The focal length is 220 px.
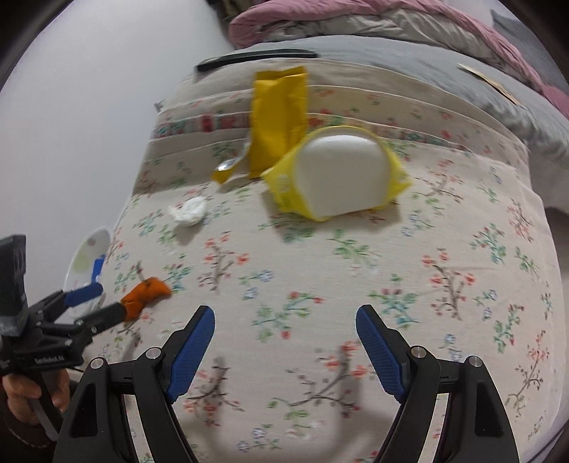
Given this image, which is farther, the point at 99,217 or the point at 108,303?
the point at 99,217

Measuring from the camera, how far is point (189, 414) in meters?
0.13

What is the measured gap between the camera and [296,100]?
0.19 m

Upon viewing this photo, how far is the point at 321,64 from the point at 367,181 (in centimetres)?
15.6

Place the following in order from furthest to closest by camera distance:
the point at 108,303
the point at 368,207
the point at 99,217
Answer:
the point at 99,217, the point at 108,303, the point at 368,207

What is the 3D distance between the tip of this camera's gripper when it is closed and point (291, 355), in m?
0.04

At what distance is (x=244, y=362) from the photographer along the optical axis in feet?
0.48

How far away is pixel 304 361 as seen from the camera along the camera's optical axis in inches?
5.50

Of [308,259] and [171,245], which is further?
[171,245]

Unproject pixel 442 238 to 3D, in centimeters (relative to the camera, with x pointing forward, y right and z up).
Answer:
(15.9, 14.0, 1.1)

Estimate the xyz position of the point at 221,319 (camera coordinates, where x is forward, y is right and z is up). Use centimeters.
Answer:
(16.7, -5.2, -5.5)

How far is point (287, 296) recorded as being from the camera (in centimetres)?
16.6

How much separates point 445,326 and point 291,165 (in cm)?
16.7

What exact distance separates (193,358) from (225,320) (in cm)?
8.6

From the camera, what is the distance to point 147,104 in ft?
2.48

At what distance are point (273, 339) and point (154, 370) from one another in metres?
0.10

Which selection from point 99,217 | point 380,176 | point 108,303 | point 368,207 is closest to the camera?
point 380,176

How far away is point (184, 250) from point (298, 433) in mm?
196

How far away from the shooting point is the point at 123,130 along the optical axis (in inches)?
25.93

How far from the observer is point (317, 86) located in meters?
0.18

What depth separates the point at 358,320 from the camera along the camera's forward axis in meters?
0.11

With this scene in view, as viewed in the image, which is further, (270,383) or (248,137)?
(248,137)

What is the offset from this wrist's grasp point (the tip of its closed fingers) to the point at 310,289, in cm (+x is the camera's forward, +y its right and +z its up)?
(3.6, 1.8, 0.7)

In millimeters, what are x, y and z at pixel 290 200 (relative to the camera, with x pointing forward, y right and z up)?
(174, 4, 41)

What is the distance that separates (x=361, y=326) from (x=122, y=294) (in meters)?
0.25

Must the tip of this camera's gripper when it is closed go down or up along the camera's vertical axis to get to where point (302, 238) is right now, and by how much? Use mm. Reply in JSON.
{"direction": "up", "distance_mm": 47}

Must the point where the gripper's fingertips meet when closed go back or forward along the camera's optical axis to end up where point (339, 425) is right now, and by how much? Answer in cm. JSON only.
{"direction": "back", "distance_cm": 1.8}
